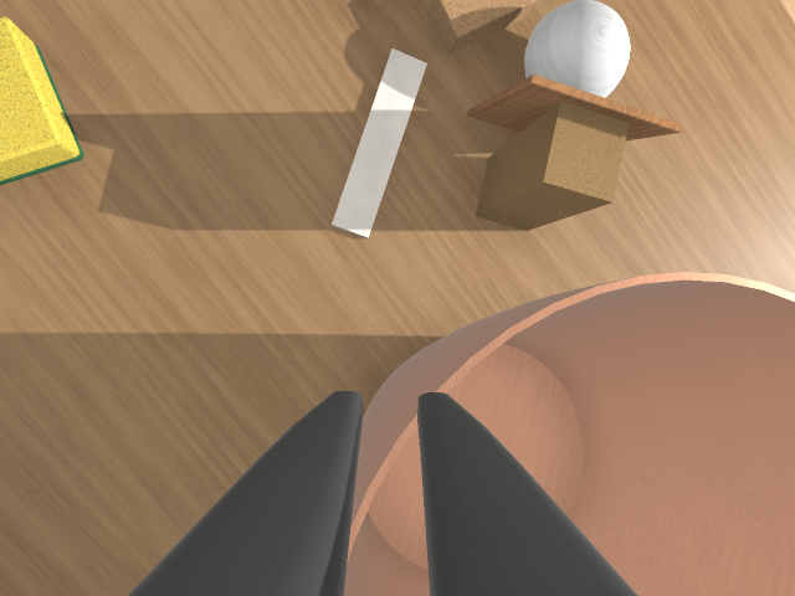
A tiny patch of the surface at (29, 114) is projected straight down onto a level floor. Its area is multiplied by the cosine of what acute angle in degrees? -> 0°
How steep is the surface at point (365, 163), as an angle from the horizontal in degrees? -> 0°
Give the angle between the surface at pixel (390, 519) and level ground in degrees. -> 0°
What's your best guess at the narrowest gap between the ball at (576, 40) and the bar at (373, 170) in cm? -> 7 centimetres
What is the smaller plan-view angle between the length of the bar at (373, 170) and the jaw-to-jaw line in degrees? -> 73°
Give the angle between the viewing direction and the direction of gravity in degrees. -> 11°
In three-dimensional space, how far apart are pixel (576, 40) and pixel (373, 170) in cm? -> 15 centimetres
